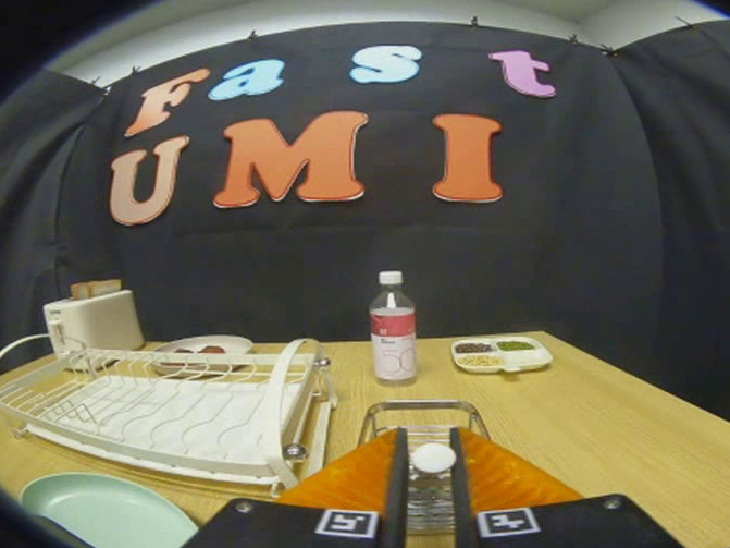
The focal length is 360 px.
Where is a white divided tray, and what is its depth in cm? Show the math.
Pixel: (502, 353)
Endpoints: (453, 356), (551, 353)
Size in the image = √((551 - 453)² + (356 - 353)²) = 98 px
Actual size ≈ 16.4 cm
Depth = focal length · actual size / size in the image = 360 · 16.4 / 98 = 60.2 cm
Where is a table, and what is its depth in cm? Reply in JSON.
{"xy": [647, 448], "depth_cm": 25.6}
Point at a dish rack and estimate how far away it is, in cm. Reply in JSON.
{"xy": [170, 414], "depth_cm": 33.2}
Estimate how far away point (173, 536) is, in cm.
14.4
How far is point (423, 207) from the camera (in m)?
0.718
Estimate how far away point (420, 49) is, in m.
0.654
